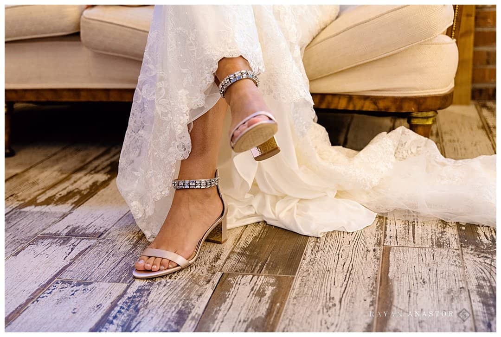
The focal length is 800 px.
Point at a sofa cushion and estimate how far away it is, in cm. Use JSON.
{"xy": [372, 36], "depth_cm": 198.2}
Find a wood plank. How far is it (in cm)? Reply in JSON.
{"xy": [170, 294], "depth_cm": 152.4}
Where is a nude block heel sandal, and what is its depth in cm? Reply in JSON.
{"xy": [208, 235], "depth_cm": 171.9}
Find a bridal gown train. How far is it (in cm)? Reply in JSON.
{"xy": [303, 143], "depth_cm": 188.8}
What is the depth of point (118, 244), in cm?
174.6
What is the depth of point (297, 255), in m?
1.654
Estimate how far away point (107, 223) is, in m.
1.869
